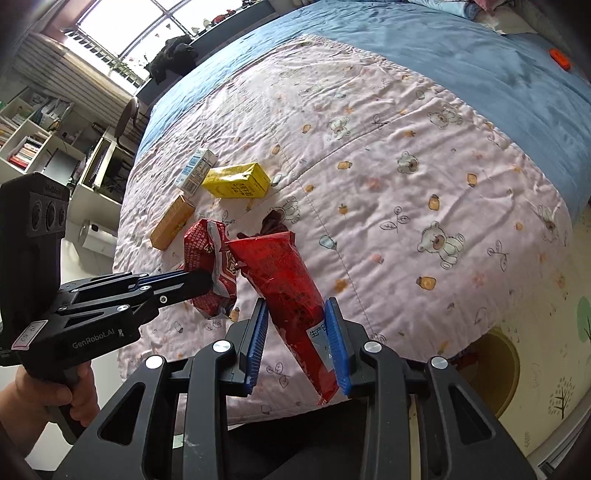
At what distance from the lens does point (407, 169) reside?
27.2 centimetres

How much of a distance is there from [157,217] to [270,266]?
1.780ft

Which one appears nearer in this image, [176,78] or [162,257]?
[162,257]

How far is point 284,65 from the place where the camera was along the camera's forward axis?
52.9 centimetres

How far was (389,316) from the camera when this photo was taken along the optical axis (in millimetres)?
235

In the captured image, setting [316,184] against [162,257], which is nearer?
[316,184]

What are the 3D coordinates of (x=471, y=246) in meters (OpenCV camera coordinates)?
(0.209, -0.002, 0.207)

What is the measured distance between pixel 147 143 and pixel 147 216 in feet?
2.020

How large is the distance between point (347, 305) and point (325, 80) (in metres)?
0.477

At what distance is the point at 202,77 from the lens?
924 millimetres

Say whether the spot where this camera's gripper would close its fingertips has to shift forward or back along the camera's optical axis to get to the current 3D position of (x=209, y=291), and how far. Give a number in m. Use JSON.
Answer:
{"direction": "forward", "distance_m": 0.032}

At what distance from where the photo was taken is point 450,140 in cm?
25.0

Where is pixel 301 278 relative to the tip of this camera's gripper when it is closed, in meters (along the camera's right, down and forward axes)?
(0.003, -0.019, -0.001)

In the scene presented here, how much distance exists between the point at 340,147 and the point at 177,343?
1.480 feet

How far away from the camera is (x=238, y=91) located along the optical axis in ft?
1.942

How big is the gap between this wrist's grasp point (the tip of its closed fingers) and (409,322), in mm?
166

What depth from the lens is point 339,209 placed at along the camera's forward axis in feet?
0.992

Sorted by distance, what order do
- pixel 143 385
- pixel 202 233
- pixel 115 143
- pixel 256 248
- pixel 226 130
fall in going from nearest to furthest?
1. pixel 143 385
2. pixel 256 248
3. pixel 202 233
4. pixel 226 130
5. pixel 115 143

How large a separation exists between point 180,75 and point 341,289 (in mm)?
2264

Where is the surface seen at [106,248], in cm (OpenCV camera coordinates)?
(-139.6, 0.4, 126.3)

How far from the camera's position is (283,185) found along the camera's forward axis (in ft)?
1.193

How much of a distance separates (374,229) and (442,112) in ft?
0.810

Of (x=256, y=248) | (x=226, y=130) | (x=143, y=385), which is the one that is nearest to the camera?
(x=143, y=385)

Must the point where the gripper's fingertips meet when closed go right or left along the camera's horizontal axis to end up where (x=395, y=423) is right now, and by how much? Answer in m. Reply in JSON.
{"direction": "right", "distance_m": 0.026}

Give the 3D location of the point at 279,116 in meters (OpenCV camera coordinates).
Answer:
(-0.033, -0.289, 0.437)

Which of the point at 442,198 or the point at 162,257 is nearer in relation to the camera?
the point at 442,198

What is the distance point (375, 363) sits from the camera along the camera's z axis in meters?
0.070
